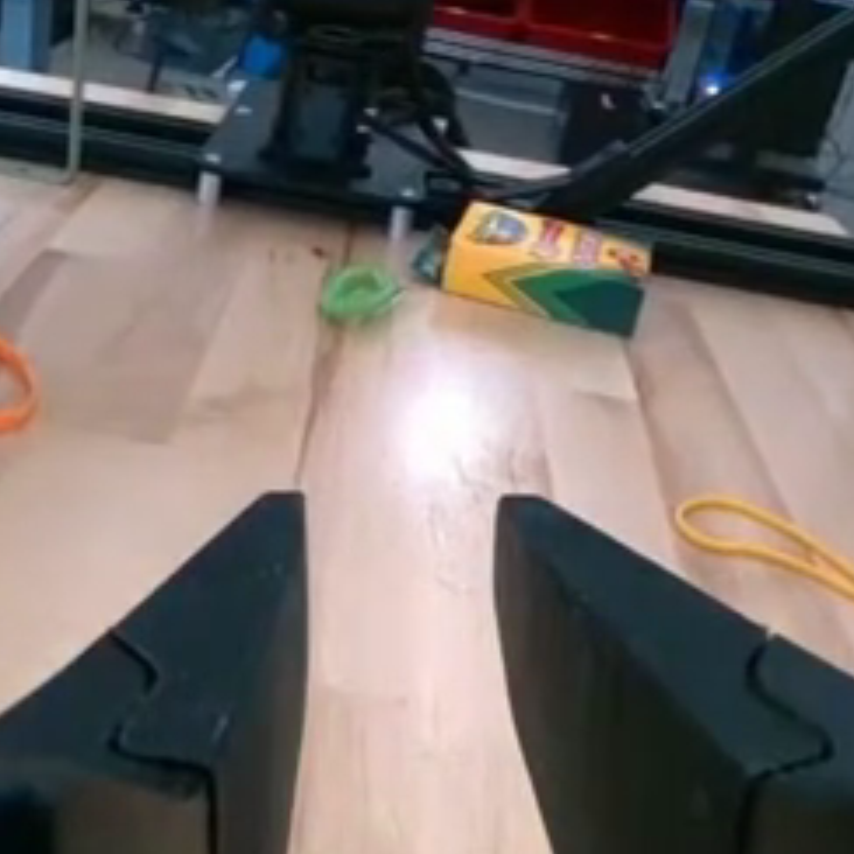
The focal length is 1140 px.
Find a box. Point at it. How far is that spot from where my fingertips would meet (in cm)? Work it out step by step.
Where the fingertips would meet: pixel (408, 554), depth ≈ 11.0 cm
Box: pixel (530, 264), depth ≈ 54.9 cm
Ahead = object depth − fingertip depth = 54.9 − 11.0 = 43.9 cm
Right of the fingertips ≈ 10.0 cm
Down from the fingertips ≈ -6.4 cm
Total distance = √(ahead² + right² + down²) = √(43.9² + 10.0² + (-6.4)²) = 45.5 cm
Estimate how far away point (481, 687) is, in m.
0.313
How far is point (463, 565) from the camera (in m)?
0.362
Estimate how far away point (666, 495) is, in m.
0.420
